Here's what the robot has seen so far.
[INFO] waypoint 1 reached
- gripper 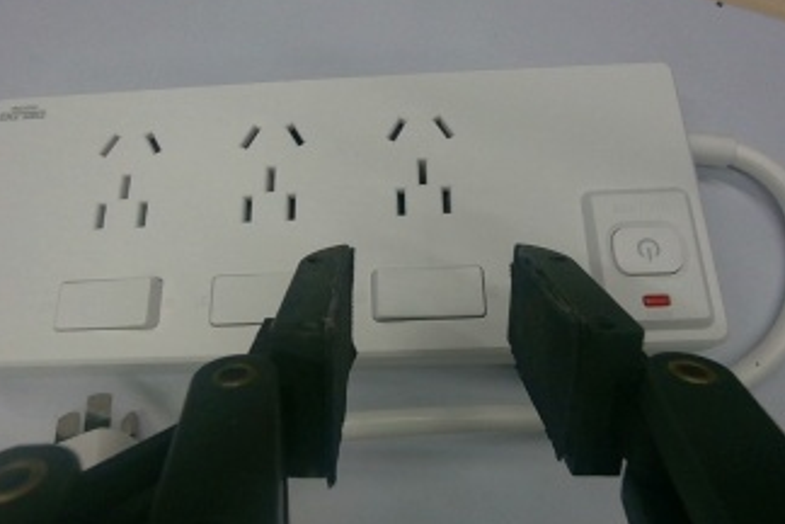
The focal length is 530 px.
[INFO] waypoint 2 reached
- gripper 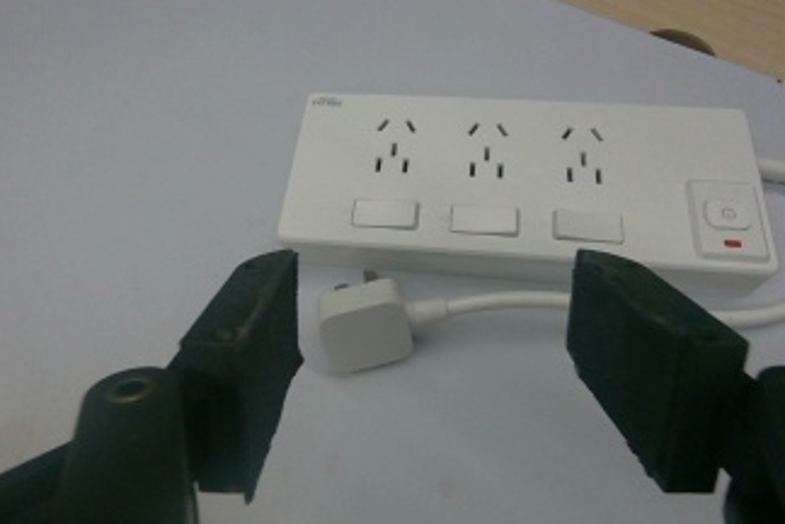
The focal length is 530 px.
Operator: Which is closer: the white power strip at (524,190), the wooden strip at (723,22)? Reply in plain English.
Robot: Between the white power strip at (524,190) and the wooden strip at (723,22), the lens is nearest to the white power strip.
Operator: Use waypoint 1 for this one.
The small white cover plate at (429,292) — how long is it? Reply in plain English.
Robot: The longest side of the small white cover plate at (429,292) is approximately 1.2 inches.
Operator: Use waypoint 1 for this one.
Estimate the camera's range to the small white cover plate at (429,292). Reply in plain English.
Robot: From the lens, the small white cover plate at (429,292) is about 5.5 inches away.
